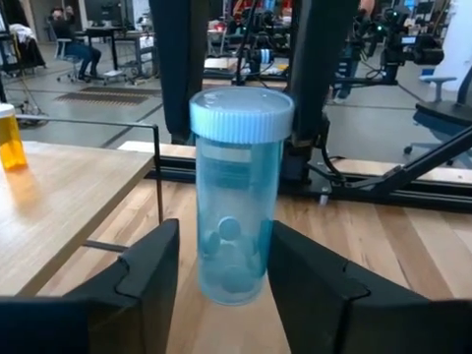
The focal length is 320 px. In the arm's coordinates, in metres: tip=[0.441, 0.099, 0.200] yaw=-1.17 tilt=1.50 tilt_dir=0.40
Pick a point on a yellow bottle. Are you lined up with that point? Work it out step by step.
Yellow bottle: pixel (0, 116)
Spot straight below the gripper: (227, 235)
Offset right in the picture ≈ -0.195 m
Offset up in the picture ≈ 0.202 m
Picture right, in the arm's axes = (cos(yaw), sin(yaw)) = (cos(-1.17), sin(-1.17)) = (0.390, -0.921)
Picture up, in the arm's axes = (-sin(yaw), cos(yaw)) = (0.921, 0.390)
Move = offset right × picture right + offset up × picture up = -0.195 × (0.390, -0.921) + 0.202 × (0.921, 0.390) = (0.110, 0.258) m
New position = tip + move = (0.441, 0.099) + (0.110, 0.258) = (0.551, 0.357) m
Distance to move = √(0.110² + 0.258²) = 0.280 m
Lined up (within 0.02 m)? 0.280 ≥ 0.02, so no
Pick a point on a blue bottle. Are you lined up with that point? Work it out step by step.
Blue bottle: pixel (242, 116)
Spot straight below the gripper: (227, 235)
Offset right in the picture ≈ 0.002 m
Offset up in the picture ≈ -0.017 m, ignoring height (the point only appears above the landing spot because of the viewpoint)
Picture right, in the arm's axes = (cos(yaw), sin(yaw)) = (cos(-1.17), sin(-1.17)) = (0.390, -0.921)
Picture up, in the arm's axes = (-sin(yaw), cos(yaw)) = (0.921, 0.390)
Move = offset right × picture right + offset up × picture up = 0.002 × (0.390, -0.921) + (-0.017) × (0.921, 0.390) = (-0.015, -0.008) m
New position = tip + move = (0.441, 0.099) + (-0.015, -0.008) = (0.426, 0.091) m
Distance to move = √((-0.015)² + (-0.008)²) = 0.017 m
Lined up (within 0.02 m)? 0.017 < 0.02, so yes
